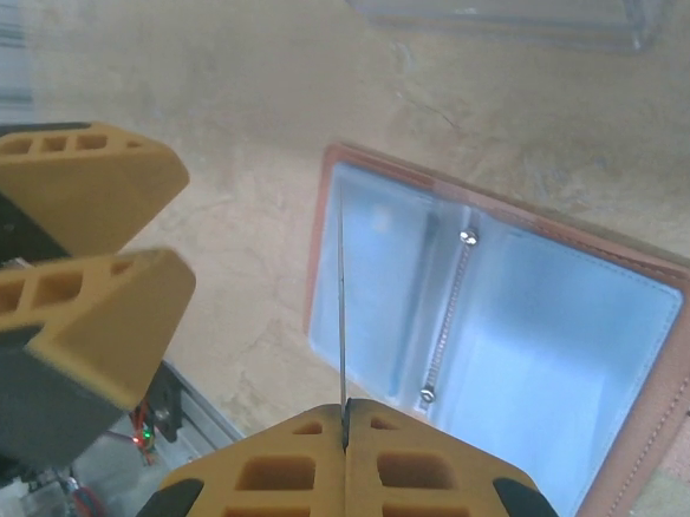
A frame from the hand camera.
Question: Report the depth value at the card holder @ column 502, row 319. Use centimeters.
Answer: 16.7 centimeters

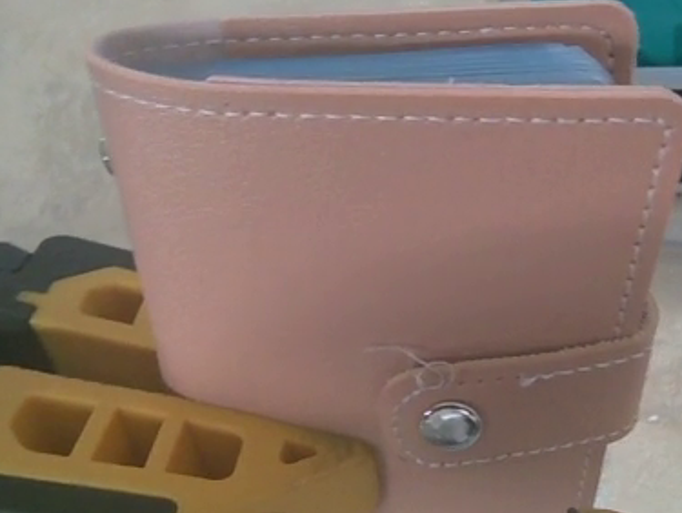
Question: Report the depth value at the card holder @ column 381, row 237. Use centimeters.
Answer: 9.7 centimeters

